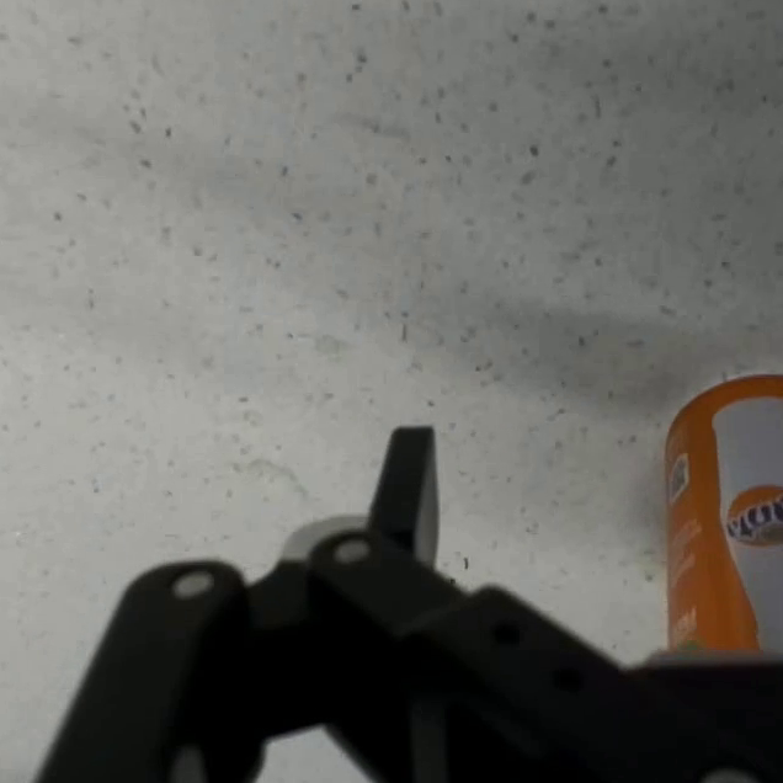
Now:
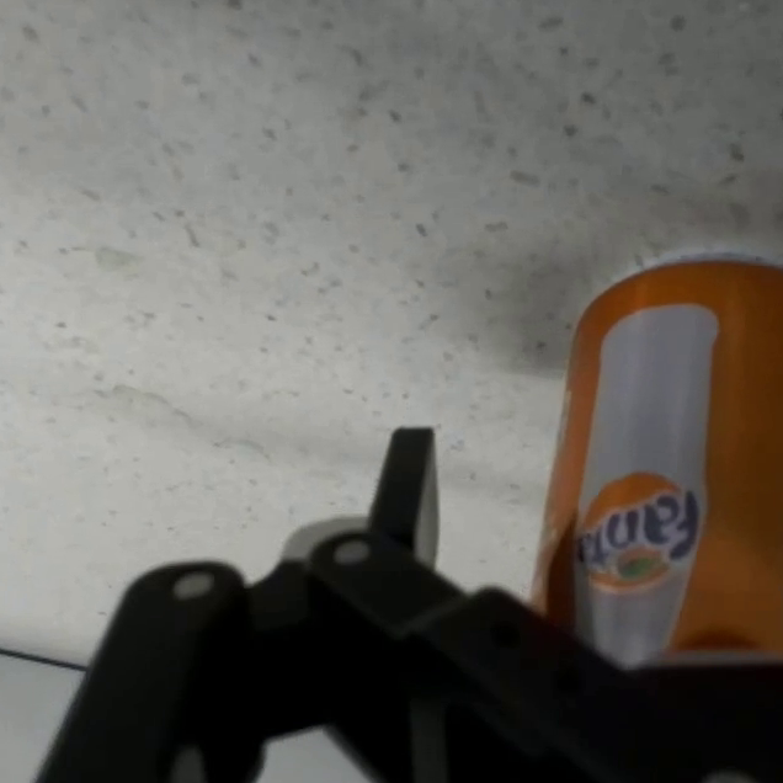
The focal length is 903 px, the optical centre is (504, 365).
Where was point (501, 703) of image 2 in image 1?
on the gripper
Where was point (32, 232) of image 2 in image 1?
[270, 322]
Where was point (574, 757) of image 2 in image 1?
on the gripper
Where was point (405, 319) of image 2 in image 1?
[534, 412]
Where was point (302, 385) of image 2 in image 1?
hidden
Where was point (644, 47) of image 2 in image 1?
[757, 243]
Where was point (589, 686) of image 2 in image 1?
on the gripper
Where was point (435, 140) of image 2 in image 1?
[609, 284]
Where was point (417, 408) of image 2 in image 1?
[511, 490]
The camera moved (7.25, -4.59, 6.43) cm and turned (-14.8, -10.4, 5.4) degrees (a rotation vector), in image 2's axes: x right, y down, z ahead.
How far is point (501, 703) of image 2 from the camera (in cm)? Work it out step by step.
In image 1: it moves with the camera, so can't triangulate
Estimated depth ≈ 8.4 cm
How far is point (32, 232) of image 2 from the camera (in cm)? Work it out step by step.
In image 1: (270, 322)
Lens distortion: small
Without the rotation = (270, 322) rotated by (14.8, 10.4, -5.4) degrees = (419, 100)
Disparity in x = 419 - 32 = 387 px
Pixels from centre = 419 - 504 = -85 px
Depth = (focal length * move right - pixels from centre * move ahead) / disparity = (903 * 7.25 - (-85) * 6.43) / 387 = (6546.75 - (-546.55)) / 387 = 7093.3 / 387 = 18.3 cm
